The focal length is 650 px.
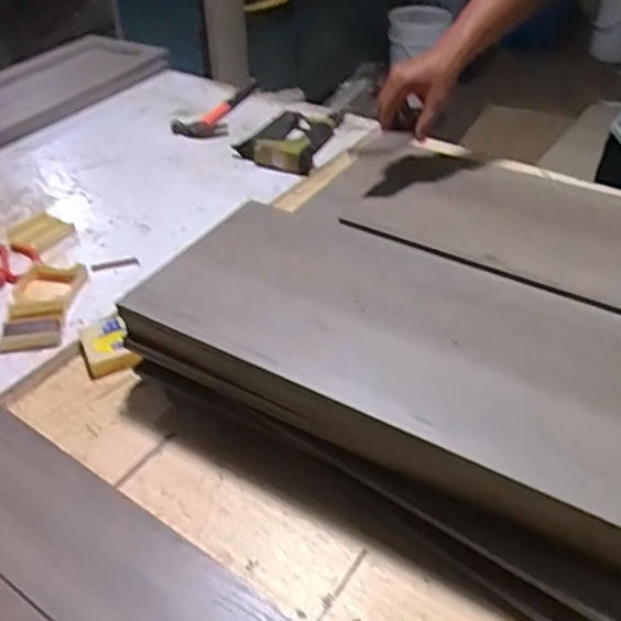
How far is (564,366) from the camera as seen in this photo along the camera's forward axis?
1.899 feet

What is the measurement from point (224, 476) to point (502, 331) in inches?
11.90

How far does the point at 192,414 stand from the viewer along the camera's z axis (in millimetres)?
680

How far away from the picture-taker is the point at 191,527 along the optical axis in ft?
1.92

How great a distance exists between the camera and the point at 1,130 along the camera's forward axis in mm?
1087

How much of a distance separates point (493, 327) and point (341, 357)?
14.8 centimetres

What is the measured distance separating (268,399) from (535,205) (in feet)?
1.85

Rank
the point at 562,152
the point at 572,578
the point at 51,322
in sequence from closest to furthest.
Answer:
the point at 572,578
the point at 51,322
the point at 562,152

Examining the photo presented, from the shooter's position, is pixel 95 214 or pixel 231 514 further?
pixel 95 214

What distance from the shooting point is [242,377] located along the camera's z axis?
1.970ft

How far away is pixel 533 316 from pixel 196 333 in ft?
1.06

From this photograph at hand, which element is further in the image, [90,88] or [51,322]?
[90,88]

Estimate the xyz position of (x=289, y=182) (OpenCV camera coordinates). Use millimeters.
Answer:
(-36, -216, 1088)

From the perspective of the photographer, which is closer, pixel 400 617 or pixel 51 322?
pixel 400 617

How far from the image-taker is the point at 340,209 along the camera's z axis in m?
0.99

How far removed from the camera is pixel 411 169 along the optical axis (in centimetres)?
105.5

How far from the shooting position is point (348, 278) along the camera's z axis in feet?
2.17

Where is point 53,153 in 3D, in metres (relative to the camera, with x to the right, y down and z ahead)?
(-0.430, -0.263, 1.079)

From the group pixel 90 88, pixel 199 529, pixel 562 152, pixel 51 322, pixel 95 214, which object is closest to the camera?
pixel 199 529

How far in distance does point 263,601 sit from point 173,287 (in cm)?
31.1

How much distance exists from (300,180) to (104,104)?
1.560ft

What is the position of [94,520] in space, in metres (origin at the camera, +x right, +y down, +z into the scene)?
(-0.195, 0.189, 0.581)

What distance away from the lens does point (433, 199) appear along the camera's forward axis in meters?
0.97
